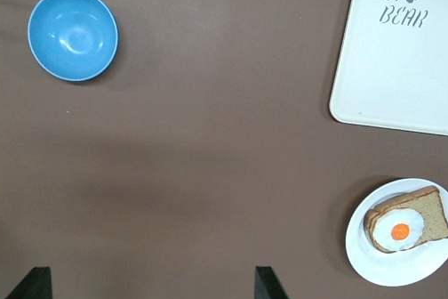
In a 1x2 grid whose cells are indexed by increasing x, which cell contains the egg toast, column 1 or column 0?
=> column 1
After spinning the image a half circle, would the egg toast lie left or right of centre?
=> left
Which half of the picture would contain the white plate near x=403, y=268, right or left, after a flip that keeps the left and right edges where they are?
=> right
Would someone who claims the white plate near x=403, y=268 lies right of the image centre be mistaken?
=> no
